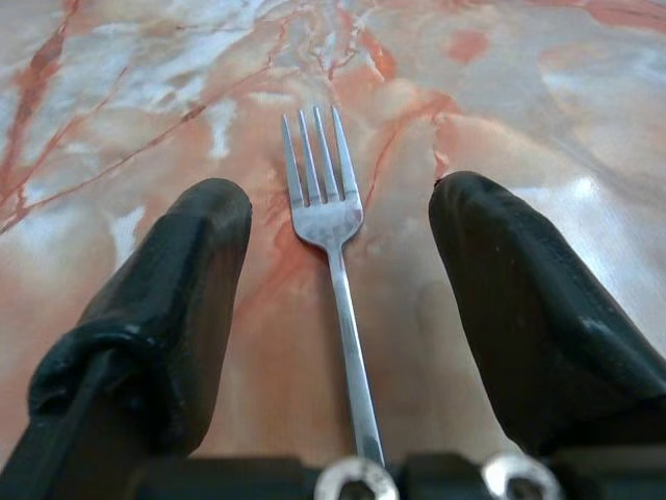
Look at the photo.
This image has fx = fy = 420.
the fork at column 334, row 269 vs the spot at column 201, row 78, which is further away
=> the spot at column 201, row 78
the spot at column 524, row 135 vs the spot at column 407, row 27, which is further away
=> the spot at column 407, row 27
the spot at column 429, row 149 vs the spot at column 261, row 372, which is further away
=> the spot at column 429, row 149
